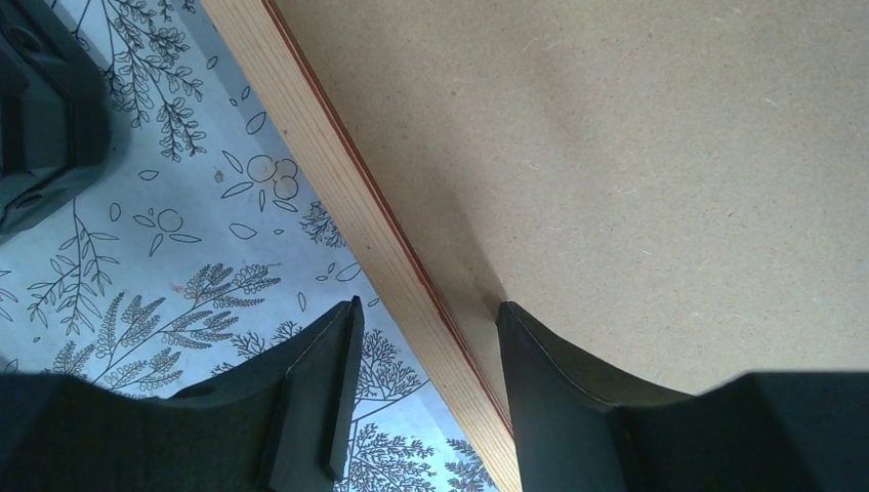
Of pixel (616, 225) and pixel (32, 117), pixel (32, 117) is higher.
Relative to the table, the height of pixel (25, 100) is 4.2 cm.
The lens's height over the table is 14.3 cm.
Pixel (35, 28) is 2.2 cm above the table.
